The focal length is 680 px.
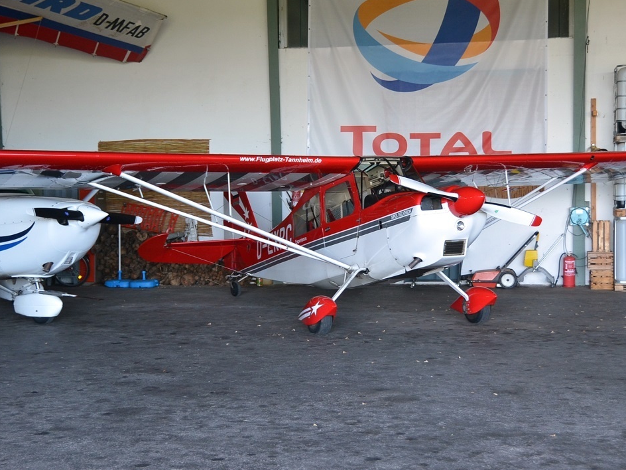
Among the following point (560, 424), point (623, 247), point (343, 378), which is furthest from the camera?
point (623, 247)

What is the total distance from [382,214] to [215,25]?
5.94 m

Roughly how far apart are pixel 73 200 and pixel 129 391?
3449mm

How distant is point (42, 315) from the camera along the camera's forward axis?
733 centimetres

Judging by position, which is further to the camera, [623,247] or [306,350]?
[623,247]

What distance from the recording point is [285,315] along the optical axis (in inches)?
317

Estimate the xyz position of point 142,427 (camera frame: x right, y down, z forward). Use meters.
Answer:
(-0.97, 1.10, 3.91)

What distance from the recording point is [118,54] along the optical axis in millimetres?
11274

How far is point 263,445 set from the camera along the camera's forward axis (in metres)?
3.60

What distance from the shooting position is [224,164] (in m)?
6.81

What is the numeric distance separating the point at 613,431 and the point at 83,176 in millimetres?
5248

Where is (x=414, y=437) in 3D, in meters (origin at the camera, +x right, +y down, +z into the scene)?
(0.55, 1.10, 3.70)

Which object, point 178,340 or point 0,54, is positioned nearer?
point 178,340

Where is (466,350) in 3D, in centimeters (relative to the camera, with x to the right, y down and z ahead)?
(136, 102, 602)

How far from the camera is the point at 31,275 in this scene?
756 centimetres

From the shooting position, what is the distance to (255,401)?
175 inches

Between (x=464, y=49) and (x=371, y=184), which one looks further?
(x=464, y=49)

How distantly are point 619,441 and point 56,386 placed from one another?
3681 millimetres

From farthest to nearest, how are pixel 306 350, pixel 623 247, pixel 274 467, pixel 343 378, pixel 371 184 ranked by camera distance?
1. pixel 623 247
2. pixel 371 184
3. pixel 306 350
4. pixel 343 378
5. pixel 274 467

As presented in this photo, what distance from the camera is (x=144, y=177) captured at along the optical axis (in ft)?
23.7

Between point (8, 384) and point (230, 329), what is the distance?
259 centimetres

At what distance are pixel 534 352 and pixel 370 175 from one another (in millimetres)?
2507

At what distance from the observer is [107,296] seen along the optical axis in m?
9.92
